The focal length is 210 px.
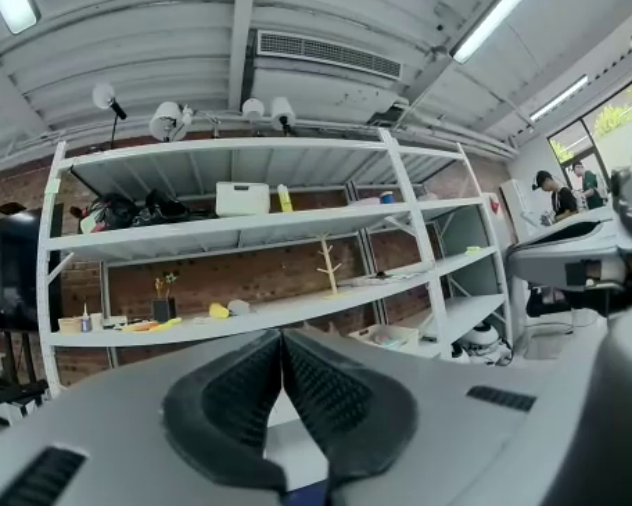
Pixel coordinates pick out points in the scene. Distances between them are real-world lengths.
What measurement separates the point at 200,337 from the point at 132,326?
281mm

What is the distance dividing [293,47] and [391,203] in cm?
119.7

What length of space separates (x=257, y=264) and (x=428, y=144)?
2696mm

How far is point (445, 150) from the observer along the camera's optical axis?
105.57 inches

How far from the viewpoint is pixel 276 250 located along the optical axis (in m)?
1.49

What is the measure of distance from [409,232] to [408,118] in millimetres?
1481

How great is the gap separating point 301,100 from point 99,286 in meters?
2.07

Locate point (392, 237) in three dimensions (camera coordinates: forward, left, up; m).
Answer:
(1.916, -0.713, 0.133)

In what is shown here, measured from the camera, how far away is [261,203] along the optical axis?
2.824 feet

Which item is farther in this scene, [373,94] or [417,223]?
[373,94]

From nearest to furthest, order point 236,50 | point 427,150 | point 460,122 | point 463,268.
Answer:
point 236,50
point 427,150
point 463,268
point 460,122

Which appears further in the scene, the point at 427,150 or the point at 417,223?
the point at 427,150

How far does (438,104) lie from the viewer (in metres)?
2.14

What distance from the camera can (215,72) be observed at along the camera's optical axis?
1.18m

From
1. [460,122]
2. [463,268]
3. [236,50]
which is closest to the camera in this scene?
[236,50]

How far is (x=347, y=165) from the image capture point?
140.2 cm

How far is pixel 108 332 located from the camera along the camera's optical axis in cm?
55.4

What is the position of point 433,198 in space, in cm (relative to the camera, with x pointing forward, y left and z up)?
(133.5, -80.6, 34.9)

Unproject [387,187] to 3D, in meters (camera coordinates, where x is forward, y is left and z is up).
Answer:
(1.963, -0.709, 0.621)

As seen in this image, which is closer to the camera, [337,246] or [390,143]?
[390,143]

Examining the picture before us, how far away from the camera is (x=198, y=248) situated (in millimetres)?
1121

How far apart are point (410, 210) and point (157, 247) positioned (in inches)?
56.30

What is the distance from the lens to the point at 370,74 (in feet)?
4.44
